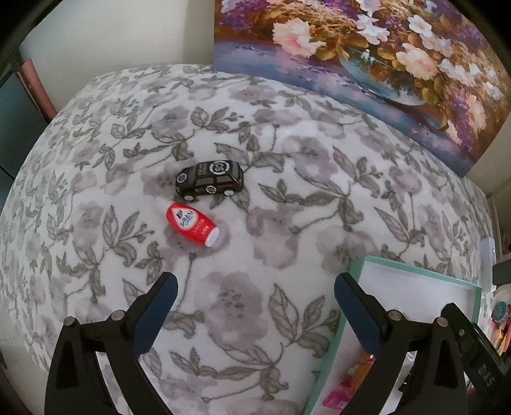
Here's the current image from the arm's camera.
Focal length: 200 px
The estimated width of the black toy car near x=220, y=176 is 0.033 m.
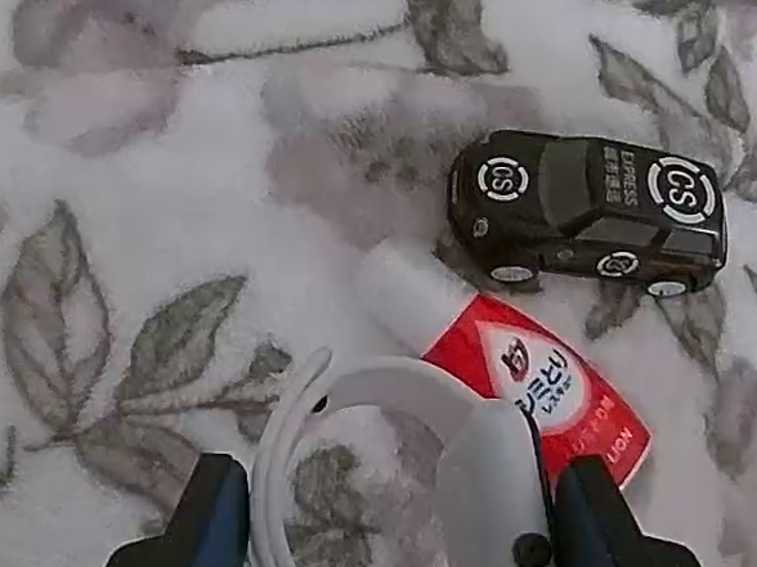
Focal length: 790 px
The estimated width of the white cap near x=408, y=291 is 0.019 m.
